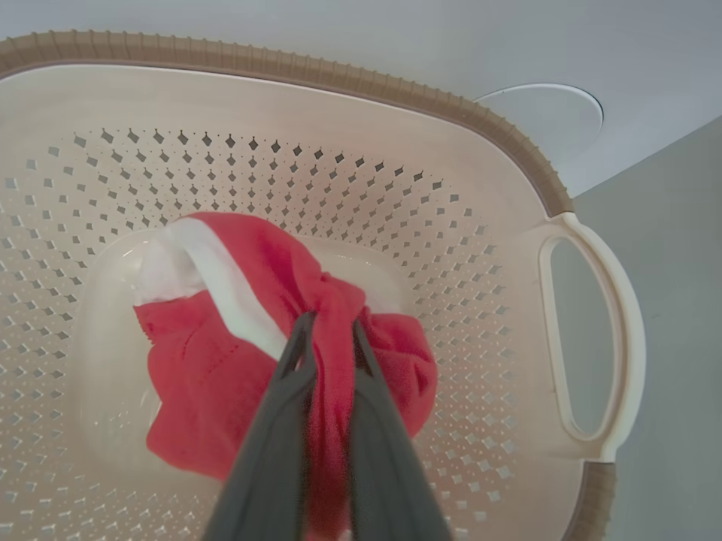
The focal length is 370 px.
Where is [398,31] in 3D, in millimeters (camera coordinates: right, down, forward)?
(23, -145, 230)

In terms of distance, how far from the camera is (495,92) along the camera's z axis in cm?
27.7

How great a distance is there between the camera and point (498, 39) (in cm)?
23.6

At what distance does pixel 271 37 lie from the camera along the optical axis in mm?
229

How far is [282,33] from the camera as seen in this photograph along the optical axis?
228 millimetres

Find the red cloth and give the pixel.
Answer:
(206, 376)

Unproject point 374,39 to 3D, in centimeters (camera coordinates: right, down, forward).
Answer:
(0.8, -14.4, 23.5)

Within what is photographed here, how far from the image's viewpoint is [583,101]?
28.6cm

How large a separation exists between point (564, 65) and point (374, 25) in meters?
0.129

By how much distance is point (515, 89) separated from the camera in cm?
27.4

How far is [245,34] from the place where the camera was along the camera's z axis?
224 mm

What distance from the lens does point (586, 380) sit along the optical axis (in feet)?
1.262
